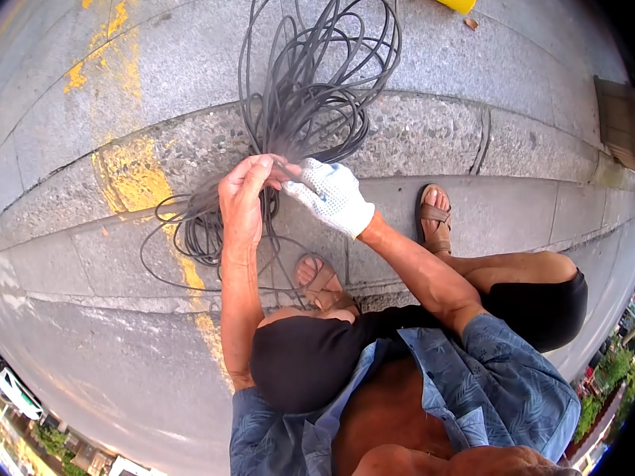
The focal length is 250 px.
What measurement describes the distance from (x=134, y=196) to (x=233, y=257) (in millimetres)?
441

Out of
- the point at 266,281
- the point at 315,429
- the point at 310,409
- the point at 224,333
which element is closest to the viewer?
the point at 315,429

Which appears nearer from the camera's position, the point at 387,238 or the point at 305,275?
the point at 387,238

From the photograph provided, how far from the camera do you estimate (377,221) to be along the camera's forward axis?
0.392m

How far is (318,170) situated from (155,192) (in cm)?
44.9

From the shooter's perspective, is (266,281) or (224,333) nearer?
(224,333)

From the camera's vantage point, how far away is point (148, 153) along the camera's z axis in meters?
0.441

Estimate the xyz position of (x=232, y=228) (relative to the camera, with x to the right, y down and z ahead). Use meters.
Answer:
(-0.113, -0.013, 0.312)

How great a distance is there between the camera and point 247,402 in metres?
0.278

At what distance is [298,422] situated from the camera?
23.4 cm

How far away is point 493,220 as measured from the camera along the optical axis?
677mm

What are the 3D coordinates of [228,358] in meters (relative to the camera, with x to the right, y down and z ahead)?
(-0.145, 0.204, 0.354)

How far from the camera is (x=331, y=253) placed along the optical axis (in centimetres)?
66.3

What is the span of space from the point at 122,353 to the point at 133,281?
541mm

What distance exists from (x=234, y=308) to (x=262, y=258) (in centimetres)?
30.3

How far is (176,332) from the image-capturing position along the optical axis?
743 mm

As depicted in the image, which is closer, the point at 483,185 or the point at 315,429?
the point at 315,429

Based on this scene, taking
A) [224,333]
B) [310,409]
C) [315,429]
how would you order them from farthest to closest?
1. [224,333]
2. [310,409]
3. [315,429]

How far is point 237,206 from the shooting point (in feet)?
0.985

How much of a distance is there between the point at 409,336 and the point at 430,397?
0.522 ft

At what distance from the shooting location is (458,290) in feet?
1.107

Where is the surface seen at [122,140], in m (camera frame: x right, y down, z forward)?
(-0.470, -0.241, 0.419)

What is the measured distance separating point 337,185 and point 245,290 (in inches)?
8.36
